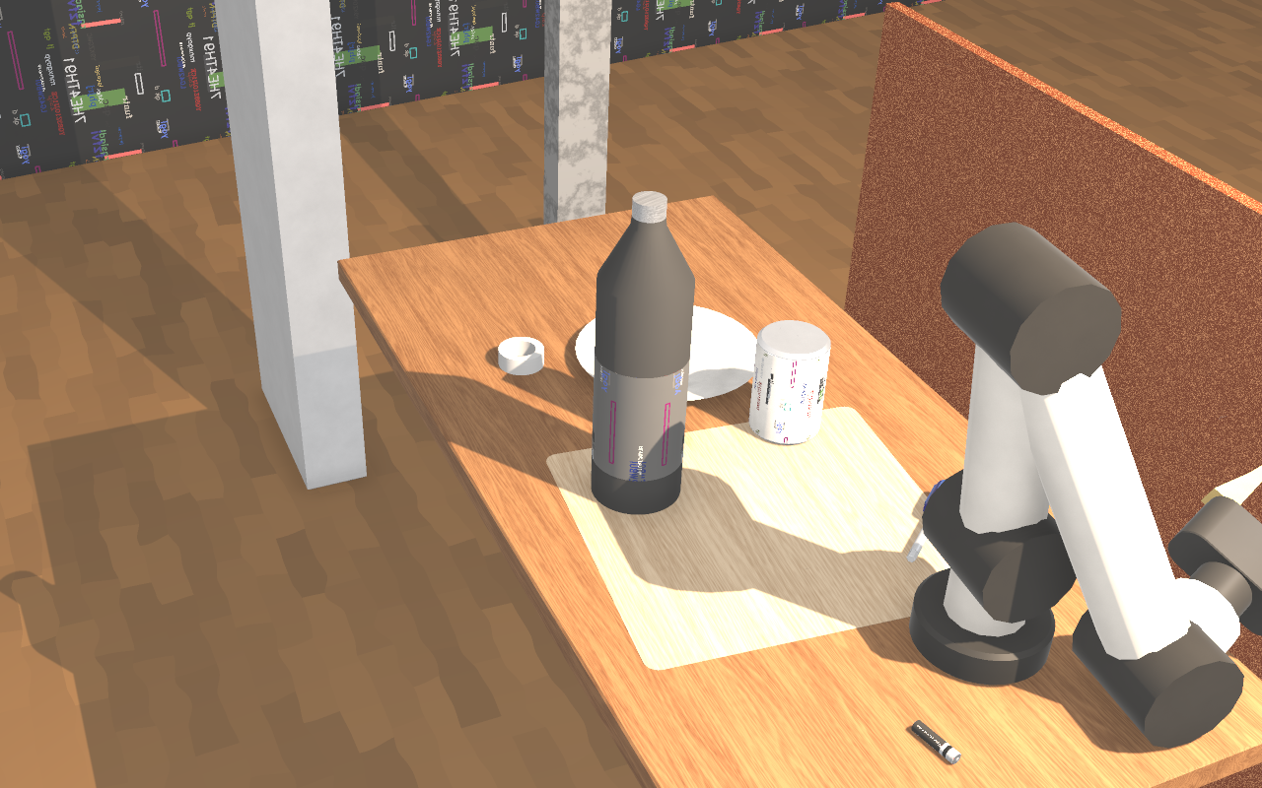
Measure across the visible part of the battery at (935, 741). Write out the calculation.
True size ≈ 4.3 cm
Opposite edges: (914, 723), (957, 759)
Size in the image = √((957 − 914)² + (759 − 723)²) = 56 px
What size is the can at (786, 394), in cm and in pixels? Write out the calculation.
True size ≈ 12.6 cm
Opposite edges: (781, 443), (796, 320)
Size in the image = √((796 − 781)² + (443 − 320)²) = 124 px
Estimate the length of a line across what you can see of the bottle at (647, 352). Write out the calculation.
True size ≈ 8.5 cm
Opposite edges: (595, 351), (689, 354)
Size in the image = √((689 − 595)² + (354 − 351)²) = 94 px
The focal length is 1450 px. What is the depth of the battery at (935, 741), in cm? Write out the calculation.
Distance = focal length × true size / size in the image = 1450 × 4.3 / 56 = 111.3 cm
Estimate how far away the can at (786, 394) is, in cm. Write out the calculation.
Distance = focal length × true size / size in the image = 1450 × 12.6 / 124 = 147.3 cm
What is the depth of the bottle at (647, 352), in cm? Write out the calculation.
Distance = focal length × true size / size in the image = 1450 × 8.5 / 94 = 131.1 cm
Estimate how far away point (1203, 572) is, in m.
1.210
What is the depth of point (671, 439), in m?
1.348
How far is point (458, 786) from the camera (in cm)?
204.7
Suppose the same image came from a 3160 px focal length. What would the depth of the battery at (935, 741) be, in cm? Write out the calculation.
Distance = focal length × true size / size in the image = 3160 × 4.3 / 56 = 242.6 cm
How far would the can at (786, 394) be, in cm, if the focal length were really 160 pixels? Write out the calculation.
Distance = focal length × true size / size in the image = 160 × 12.6 / 124 = 16.3 cm
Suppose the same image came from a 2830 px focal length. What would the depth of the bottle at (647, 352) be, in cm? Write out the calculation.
Distance = focal length × true size / size in the image = 2830 × 8.5 / 94 = 255.9 cm
